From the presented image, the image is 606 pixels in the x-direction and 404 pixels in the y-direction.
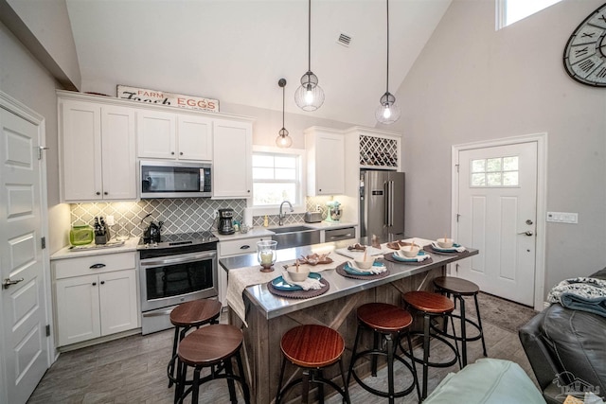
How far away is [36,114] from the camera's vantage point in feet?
6.80

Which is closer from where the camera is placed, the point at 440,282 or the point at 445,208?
the point at 440,282

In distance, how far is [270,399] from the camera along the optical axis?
1599 mm

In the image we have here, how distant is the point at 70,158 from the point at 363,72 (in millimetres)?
4253

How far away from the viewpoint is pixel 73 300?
2383 mm

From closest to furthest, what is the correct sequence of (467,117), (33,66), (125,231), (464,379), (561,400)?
(464,379) < (561,400) < (33,66) < (125,231) < (467,117)

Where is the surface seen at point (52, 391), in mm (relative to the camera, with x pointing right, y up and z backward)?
(-1950, -1474, -1937)

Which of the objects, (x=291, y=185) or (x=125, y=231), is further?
(x=291, y=185)

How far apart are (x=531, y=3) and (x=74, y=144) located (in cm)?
569

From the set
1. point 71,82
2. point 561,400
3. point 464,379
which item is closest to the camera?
point 464,379

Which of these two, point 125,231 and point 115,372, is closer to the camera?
point 115,372

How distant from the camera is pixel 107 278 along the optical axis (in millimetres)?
2516

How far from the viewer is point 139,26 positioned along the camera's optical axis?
2.82 meters

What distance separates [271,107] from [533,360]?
409cm

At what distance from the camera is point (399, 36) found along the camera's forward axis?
400 centimetres

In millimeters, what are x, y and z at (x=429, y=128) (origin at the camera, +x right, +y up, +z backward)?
(2186, 1277, -4301)

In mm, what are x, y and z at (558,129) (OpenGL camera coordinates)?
(3030, 866, -2953)

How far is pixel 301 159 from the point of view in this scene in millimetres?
4449

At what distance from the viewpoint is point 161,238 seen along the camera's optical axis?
122 inches

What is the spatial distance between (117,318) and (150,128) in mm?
2106

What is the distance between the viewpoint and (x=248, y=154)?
3.56 m

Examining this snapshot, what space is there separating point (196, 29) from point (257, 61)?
2.73 feet

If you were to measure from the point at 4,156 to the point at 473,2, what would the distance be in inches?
219
